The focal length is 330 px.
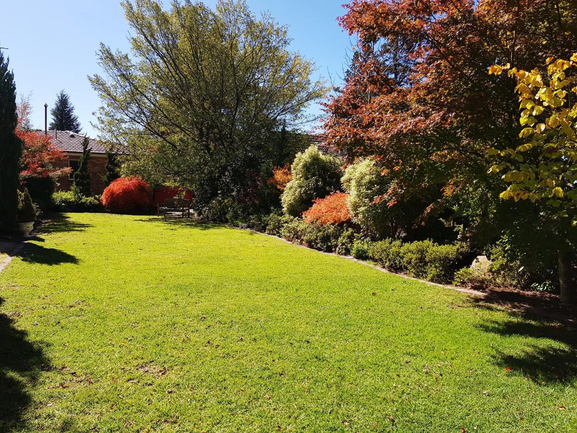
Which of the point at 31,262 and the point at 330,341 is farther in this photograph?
the point at 31,262

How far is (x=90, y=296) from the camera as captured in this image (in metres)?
5.39

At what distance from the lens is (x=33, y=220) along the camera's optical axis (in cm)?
1084

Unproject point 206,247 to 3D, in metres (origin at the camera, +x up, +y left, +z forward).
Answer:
(-0.96, 2.54, 10.16)

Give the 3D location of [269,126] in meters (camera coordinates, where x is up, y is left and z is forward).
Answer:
(5.42, 1.13, 19.78)

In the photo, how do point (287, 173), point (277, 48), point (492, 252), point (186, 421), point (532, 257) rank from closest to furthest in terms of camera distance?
point (186, 421) < point (532, 257) < point (492, 252) < point (287, 173) < point (277, 48)

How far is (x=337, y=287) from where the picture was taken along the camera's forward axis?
6359mm

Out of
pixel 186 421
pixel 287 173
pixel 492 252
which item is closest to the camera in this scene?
pixel 186 421

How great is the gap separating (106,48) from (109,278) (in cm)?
1758

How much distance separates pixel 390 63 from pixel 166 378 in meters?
17.7

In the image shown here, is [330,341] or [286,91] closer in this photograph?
[330,341]

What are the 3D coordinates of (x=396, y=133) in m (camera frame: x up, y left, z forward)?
(1.23, -1.61, 4.90)

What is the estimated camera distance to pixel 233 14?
18.0m

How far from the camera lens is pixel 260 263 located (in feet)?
26.7

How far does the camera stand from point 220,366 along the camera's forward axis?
345 centimetres

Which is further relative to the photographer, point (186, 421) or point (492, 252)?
point (492, 252)

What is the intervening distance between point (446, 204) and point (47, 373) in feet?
21.6

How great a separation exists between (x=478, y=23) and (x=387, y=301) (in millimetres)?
4431

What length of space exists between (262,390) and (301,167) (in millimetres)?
11073

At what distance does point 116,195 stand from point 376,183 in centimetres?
1797

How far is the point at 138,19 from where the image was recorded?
59.4 feet

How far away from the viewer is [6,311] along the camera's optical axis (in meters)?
4.52

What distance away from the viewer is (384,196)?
22.8ft
